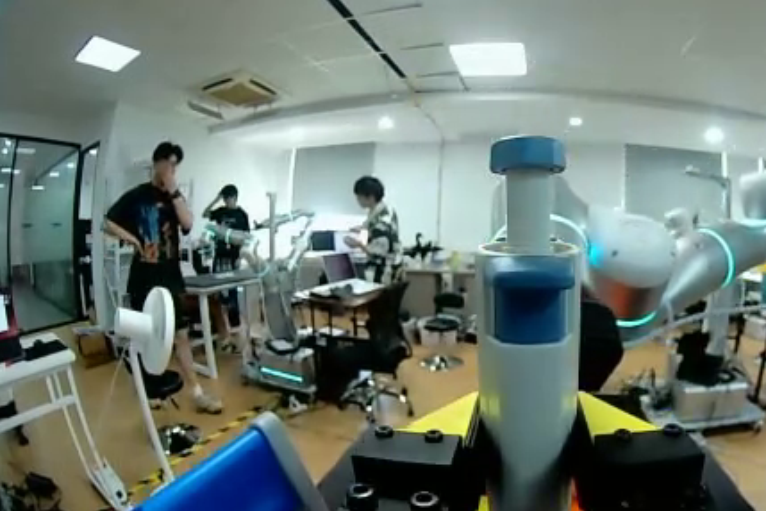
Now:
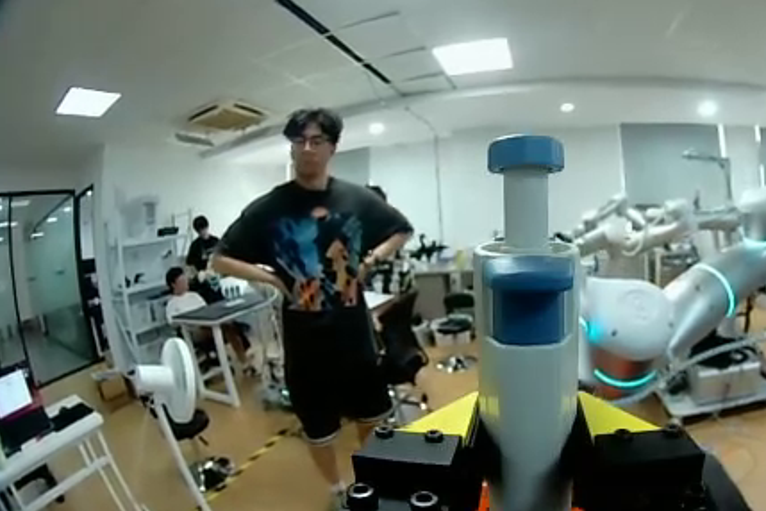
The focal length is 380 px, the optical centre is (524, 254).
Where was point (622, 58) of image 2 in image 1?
[634, 75]
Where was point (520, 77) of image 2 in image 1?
[532, 85]
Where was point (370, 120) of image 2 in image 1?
[380, 113]
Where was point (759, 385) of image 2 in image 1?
[745, 407]
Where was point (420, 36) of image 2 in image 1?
[439, 32]
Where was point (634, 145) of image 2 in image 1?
[638, 167]
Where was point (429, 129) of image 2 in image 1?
[437, 130]
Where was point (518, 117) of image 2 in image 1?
[526, 126]
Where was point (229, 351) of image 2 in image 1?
[213, 324]
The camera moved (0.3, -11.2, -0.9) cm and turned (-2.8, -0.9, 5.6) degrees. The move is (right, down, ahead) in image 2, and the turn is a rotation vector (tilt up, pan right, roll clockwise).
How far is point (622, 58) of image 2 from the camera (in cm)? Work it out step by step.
Same point in image 1: (634, 75)
Lens distortion: too large to triangulate
Depth by eye ≈ 302.3 cm
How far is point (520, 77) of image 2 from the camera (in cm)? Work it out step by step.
Same point in image 1: (532, 85)
Lens distortion: too large to triangulate
Depth by eye ≈ 346.8 cm
